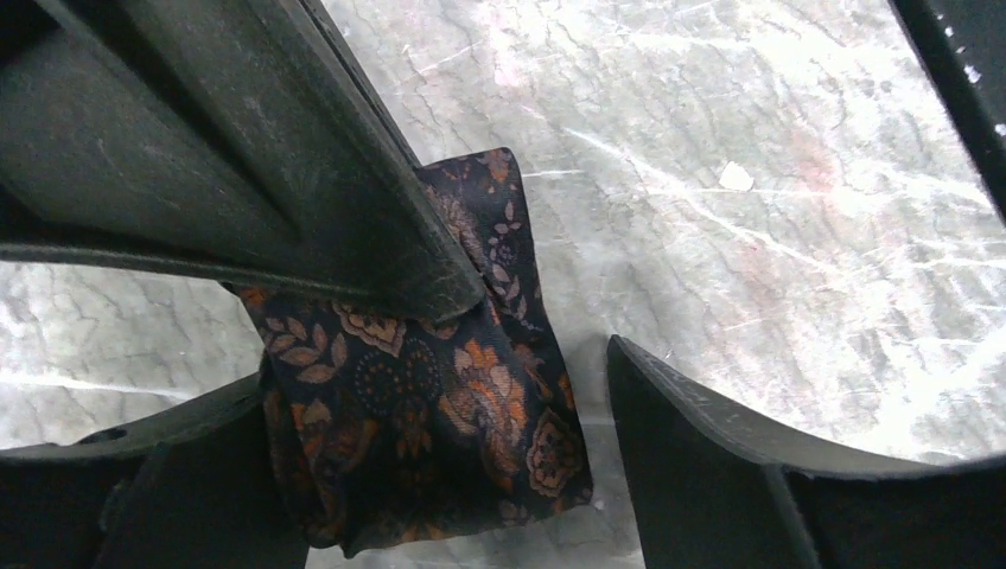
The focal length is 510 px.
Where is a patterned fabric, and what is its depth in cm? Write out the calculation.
Pixel: (427, 435)
Edge pixels: (265, 395), (549, 326)
Apparent size = √((549 - 265)² + (395 - 326)²) = 292 px
Actual size ≈ 5.7 cm
Depth = focal length × actual size / apparent size = 510 × 5.7 / 292 = 10.0 cm
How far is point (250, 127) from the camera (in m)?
0.084
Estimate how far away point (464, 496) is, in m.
0.105
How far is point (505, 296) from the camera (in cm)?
10.6
